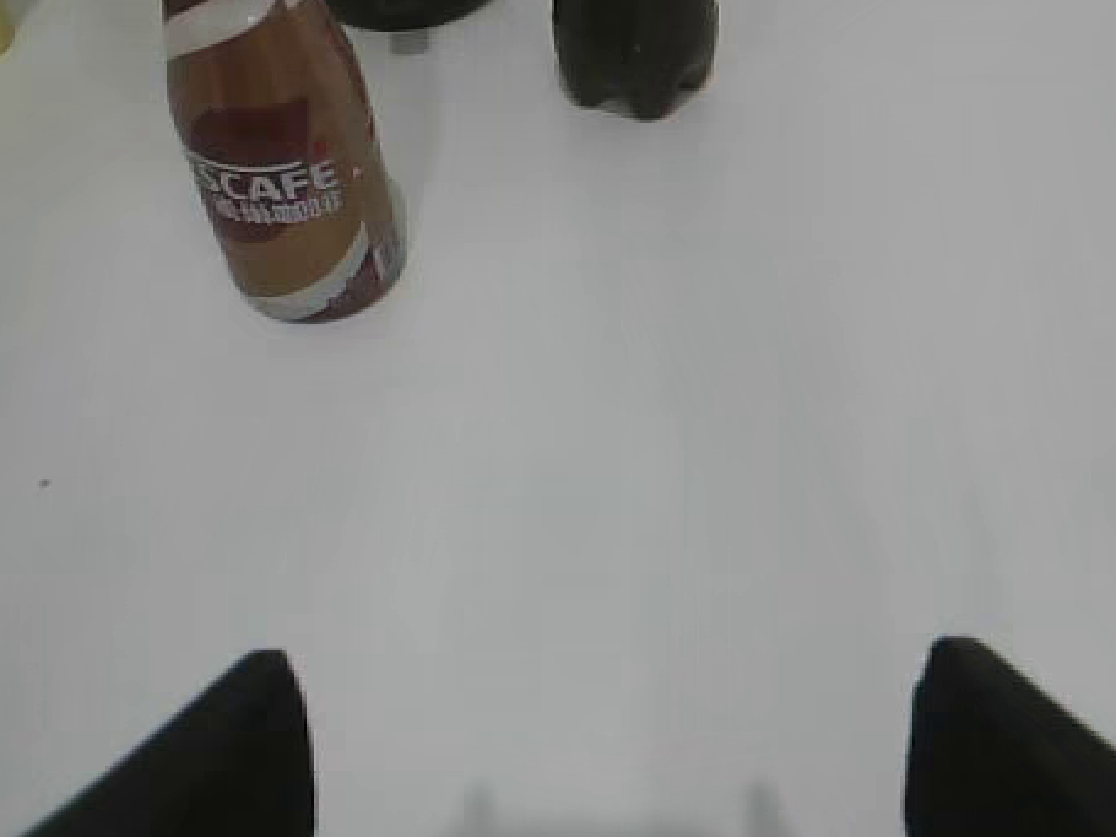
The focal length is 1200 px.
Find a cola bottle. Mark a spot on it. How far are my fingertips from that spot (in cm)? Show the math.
Where the fingertips would meet: pixel (614, 743), depth ~ 12.1 cm
Cola bottle: pixel (634, 6), depth ~ 38.4 cm
Ahead = object depth - fingertip depth = 38.4 - 12.1 = 26.3 cm
Right of the fingertips ~ 0.4 cm
Down from the fingertips ~ -17.9 cm
Straight-line distance = sqrt(ahead**2 + right**2 + down**2) = sqrt(26.3**2 + 0.4**2 + (-17.9)**2) = 31.8 cm
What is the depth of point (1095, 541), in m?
0.306
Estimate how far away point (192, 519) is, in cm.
32.3
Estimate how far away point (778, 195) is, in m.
0.391
